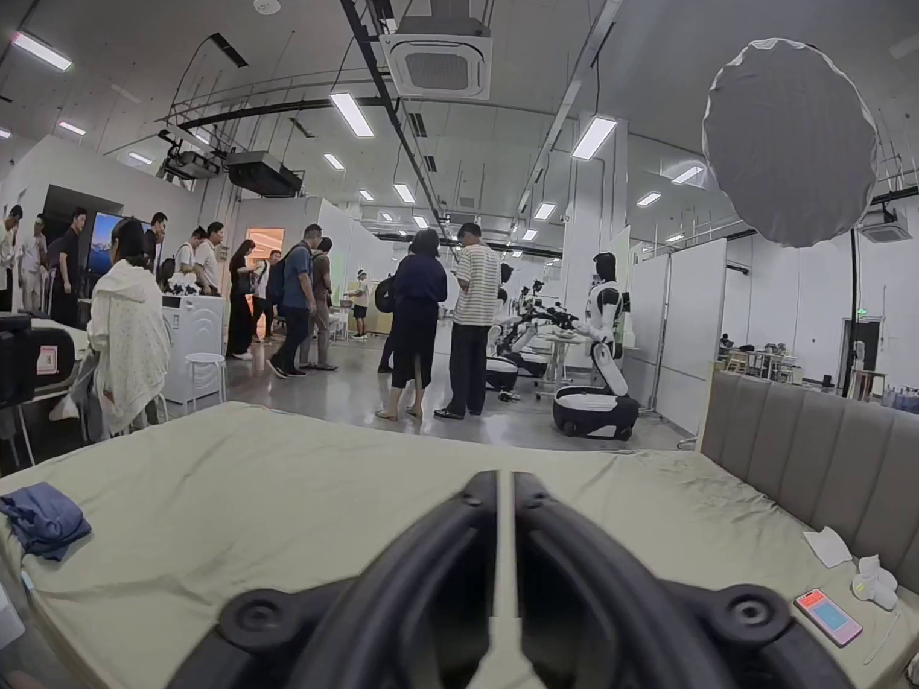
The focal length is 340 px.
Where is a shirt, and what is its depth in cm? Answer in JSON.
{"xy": [480, 265], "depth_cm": 308.8}
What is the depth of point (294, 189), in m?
6.37
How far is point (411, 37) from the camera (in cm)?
224.9
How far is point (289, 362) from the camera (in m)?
3.42
